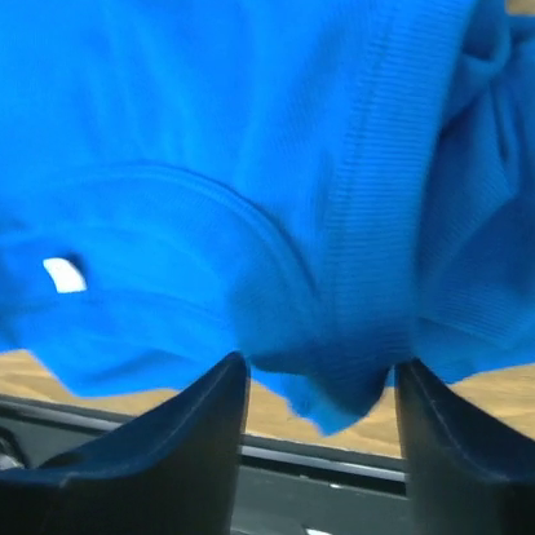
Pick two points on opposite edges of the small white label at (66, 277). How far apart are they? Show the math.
Actual span ≈ 1.6 cm
Endpoints: (56, 257), (74, 291)
Span in the image = √((74 - 56)² + (291 - 257)²) = 38 px
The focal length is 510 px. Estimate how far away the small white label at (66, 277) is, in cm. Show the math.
Depth = focal length × actual span / span in the image = 510 × 1.6 / 38 = 21.5 cm
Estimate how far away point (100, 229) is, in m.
0.189
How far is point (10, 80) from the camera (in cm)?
18.3
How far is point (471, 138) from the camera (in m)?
0.143
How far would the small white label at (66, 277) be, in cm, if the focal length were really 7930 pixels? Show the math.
Depth = focal length × actual span / span in the image = 7930 × 1.6 / 38 = 333.9 cm
